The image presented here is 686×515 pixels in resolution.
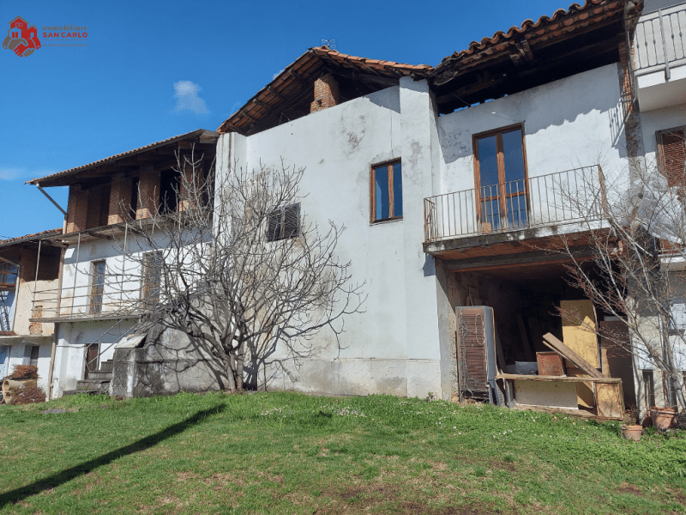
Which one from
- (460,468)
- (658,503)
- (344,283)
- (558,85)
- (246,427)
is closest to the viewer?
(658,503)

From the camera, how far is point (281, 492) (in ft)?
16.2

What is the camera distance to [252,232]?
1197cm

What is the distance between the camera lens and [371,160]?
1171 centimetres

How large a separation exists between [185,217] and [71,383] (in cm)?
994

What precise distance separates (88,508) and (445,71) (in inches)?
405

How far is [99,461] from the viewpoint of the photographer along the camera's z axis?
6.03 m

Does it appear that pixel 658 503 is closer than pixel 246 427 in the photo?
Yes

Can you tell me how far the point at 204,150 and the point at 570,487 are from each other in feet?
45.4

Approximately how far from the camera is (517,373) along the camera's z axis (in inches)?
403

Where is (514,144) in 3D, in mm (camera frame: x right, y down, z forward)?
(3816, -2503, 10344)

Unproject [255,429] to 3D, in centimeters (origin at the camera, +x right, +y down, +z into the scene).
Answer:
(-146, 286, 774)

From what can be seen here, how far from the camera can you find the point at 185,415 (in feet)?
28.8

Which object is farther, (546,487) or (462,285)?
(462,285)

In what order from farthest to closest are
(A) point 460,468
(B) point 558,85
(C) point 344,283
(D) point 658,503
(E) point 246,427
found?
(C) point 344,283 → (B) point 558,85 → (E) point 246,427 → (A) point 460,468 → (D) point 658,503

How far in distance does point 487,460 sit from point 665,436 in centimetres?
293

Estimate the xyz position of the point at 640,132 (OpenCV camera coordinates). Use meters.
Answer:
(5.55, -2.33, 8.70)

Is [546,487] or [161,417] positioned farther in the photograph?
[161,417]

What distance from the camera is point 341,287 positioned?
11578 millimetres

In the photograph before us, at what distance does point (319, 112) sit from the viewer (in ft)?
42.3

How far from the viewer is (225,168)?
13828 mm

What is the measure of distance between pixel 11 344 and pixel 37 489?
60.3 feet

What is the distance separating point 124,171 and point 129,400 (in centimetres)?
993
